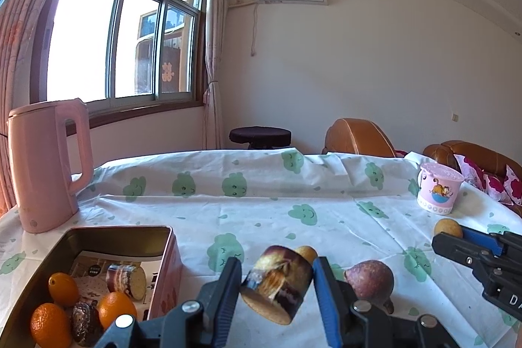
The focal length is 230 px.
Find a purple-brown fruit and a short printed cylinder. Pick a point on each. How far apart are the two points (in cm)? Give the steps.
Purple-brown fruit: at (371, 280), depth ≈ 17.5 cm
Short printed cylinder: at (276, 286), depth ≈ 10.0 cm
Offset across the image ≈ 8.5 cm
Depth offset = 17.5 − 10.0 = 7.5 cm
Straight-line distance = √(offset across the image² + depth offset²) = √(8.5² + 7.5²) = 11.3 cm
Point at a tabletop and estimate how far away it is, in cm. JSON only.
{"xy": [320, 196], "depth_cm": 41.3}
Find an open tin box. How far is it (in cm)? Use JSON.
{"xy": [163, 260], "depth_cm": 17.2}
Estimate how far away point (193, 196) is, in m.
0.374
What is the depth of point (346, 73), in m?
2.081
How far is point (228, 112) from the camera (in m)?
2.419
